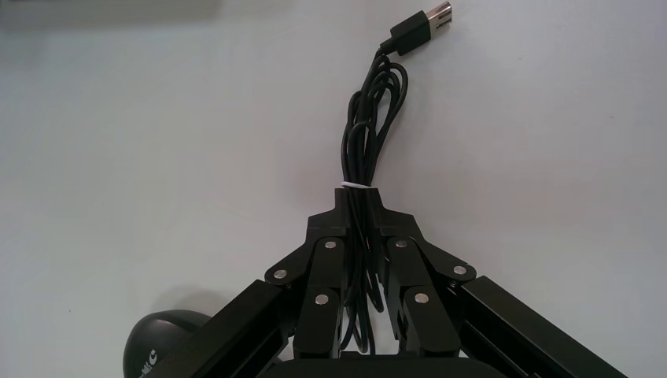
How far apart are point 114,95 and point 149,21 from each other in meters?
0.055

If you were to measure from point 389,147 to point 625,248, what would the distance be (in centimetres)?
11.5

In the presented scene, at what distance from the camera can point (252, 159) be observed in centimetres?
20.1

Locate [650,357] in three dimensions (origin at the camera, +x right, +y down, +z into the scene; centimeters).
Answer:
(13.9, 7.2, 15.0)

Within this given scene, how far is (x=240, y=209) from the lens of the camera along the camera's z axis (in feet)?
0.673

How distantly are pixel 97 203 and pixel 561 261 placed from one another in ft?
0.932

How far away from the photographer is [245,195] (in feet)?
0.668

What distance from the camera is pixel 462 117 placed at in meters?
0.168

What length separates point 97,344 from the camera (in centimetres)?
24.4

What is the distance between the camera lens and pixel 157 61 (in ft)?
0.718

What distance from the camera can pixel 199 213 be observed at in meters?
0.214

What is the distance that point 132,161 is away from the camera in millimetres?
228

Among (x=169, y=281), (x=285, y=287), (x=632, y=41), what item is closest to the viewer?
(x=285, y=287)

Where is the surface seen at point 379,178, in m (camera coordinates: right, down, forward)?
(0.024, -0.008, 0.181)

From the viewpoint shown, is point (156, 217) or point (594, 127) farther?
point (156, 217)

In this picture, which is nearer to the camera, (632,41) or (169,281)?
(632,41)

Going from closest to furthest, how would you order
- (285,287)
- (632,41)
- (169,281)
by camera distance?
(285,287) → (632,41) → (169,281)

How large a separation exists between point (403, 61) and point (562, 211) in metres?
0.105

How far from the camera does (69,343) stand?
0.252m

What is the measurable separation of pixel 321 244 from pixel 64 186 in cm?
23.1

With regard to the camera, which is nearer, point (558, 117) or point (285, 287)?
point (285, 287)

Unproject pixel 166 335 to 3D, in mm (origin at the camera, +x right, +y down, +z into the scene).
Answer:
(-100, 84, 202)
